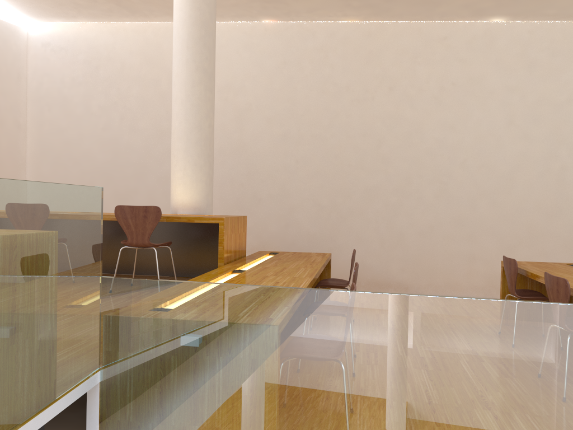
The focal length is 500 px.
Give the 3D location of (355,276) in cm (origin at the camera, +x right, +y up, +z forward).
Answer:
(44, -40, 321)

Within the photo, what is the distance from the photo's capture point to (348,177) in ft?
20.8

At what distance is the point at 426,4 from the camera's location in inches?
225

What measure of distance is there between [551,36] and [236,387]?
5940mm

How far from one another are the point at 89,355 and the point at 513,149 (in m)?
5.55

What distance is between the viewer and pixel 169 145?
6.72 m

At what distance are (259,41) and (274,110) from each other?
93cm

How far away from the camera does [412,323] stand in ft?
5.87

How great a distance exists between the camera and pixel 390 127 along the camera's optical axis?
6258 millimetres

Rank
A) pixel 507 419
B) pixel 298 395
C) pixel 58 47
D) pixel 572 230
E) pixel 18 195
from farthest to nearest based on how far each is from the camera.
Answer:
pixel 58 47 → pixel 572 230 → pixel 298 395 → pixel 507 419 → pixel 18 195

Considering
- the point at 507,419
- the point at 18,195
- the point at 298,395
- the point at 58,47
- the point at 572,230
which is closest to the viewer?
the point at 18,195

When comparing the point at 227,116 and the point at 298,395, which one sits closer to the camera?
the point at 298,395

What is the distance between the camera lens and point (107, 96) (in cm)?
685

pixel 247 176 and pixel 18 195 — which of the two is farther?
pixel 247 176

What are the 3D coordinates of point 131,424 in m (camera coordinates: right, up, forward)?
(-0.64, -0.87, 2.06)

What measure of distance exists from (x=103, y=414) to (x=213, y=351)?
1.89ft

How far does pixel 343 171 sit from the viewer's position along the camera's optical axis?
6.36 m

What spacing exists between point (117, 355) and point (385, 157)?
4.82m

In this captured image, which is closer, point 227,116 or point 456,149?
point 456,149

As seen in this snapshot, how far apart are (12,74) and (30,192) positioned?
619 centimetres

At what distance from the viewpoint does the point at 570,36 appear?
19.4 feet

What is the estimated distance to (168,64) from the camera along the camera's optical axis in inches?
264

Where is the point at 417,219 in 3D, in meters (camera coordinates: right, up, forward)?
(1.64, -0.06, 6.22)
